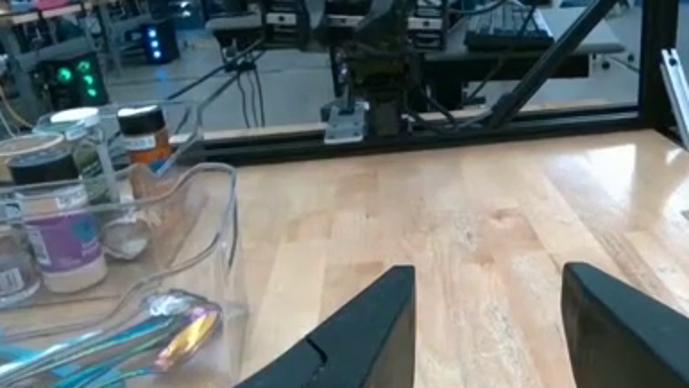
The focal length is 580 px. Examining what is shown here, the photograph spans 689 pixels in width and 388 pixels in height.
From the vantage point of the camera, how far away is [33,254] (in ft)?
1.67

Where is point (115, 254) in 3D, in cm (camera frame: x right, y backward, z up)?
(-18.6, -51.0, -5.0)

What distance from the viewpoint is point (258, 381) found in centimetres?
6.6

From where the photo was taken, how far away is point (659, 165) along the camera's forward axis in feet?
2.00

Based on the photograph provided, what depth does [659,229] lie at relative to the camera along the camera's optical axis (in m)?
0.48

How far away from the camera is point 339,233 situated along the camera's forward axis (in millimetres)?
559

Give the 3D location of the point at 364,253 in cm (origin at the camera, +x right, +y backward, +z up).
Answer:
(1.9, -51.8, -5.2)

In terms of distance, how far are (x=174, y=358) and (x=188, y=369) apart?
1.2 cm

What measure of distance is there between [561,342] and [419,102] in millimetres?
491

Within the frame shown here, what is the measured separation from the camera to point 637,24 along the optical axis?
743 millimetres

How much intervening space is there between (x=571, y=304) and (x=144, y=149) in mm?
601

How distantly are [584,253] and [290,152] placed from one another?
1.379 feet

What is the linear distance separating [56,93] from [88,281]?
4.22 metres

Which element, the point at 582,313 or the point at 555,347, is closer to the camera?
the point at 582,313

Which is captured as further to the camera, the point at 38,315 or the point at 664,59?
the point at 664,59

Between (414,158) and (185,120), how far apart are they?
0.902 feet

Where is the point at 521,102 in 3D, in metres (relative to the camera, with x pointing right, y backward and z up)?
(0.231, -0.730, 0.119)

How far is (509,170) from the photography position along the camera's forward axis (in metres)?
0.65

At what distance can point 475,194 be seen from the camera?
602mm

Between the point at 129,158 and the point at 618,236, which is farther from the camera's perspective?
the point at 129,158

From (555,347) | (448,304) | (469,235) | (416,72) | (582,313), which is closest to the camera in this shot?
(582,313)

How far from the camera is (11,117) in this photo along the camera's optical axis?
4.06 m

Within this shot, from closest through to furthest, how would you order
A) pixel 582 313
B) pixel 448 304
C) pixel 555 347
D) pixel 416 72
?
1. pixel 582 313
2. pixel 555 347
3. pixel 448 304
4. pixel 416 72
